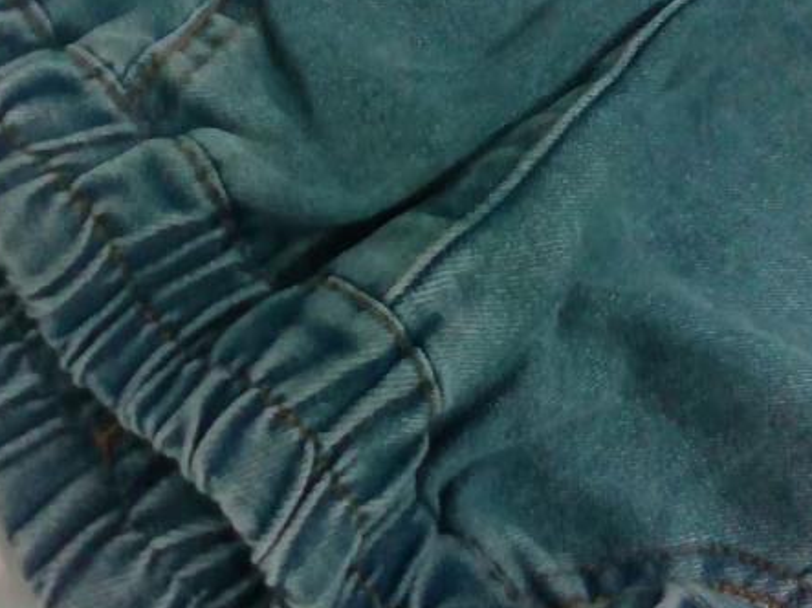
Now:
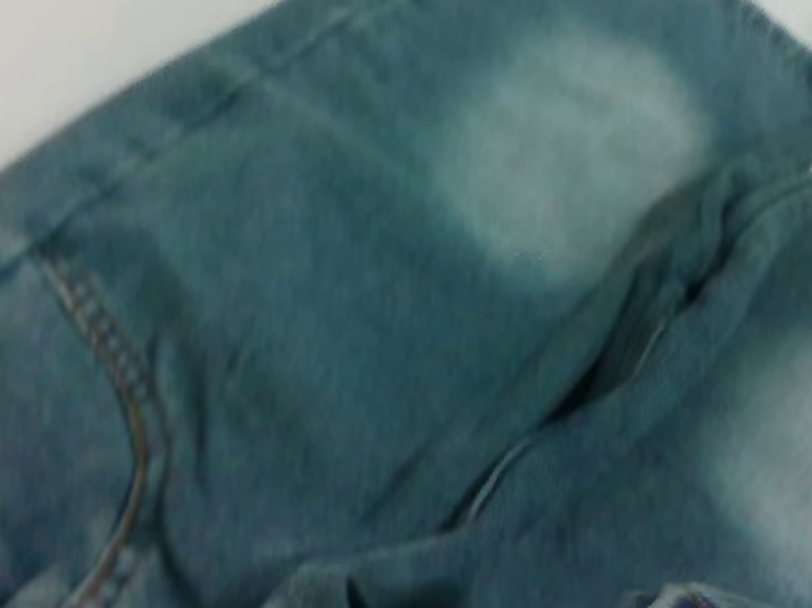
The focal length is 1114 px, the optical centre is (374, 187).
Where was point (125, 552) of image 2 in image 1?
[219, 17]
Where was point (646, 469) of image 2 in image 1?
[801, 62]
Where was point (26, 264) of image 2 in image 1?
out of view
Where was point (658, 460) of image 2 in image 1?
out of view
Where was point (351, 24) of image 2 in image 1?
out of view
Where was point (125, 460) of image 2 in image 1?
out of view
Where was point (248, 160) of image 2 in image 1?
out of view
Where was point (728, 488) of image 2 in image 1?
out of view
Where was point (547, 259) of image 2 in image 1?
out of view
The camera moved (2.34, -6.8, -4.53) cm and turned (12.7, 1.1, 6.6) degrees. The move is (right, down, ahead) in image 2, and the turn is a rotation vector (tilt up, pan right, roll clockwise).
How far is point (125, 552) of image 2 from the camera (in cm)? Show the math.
Match in image 1: (219, 17)
Lens distortion: small
Without the rotation = (219, 17) rotated by (-12.7, -1.1, -6.6) degrees = (194, 285)
Parallax in y = 285 - 552 = -267 px
Pixels from centre = 285 - 187 = 98 px
Depth = (focal length · move down - pixels from centre · move ahead) / parallax = (1114 · (-6.8) - 98 · (-4.53)) / (-267) = (-7575.2 - (-443.94)) / (-267) = -7131.26 / (-267) = 26.7 cm
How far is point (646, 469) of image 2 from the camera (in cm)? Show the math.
Match in image 1: (801, 62)
Lens distortion: small
Without the rotation = (801, 62) rotated by (-12.7, -1.1, -6.6) degrees = (772, 263)
Parallax in y = 263 - 469 = -206 px
Pixels from centre = 263 - 187 = 76 px
Depth = (focal length · move down - pixels from centre · move ahead) / parallax = (1114 · (-6.8) - 76 · (-4.53)) / (-206) = (-7575.2 - (-344.28)) / (-206) = -7230.92 / (-206) = 35.1 cm
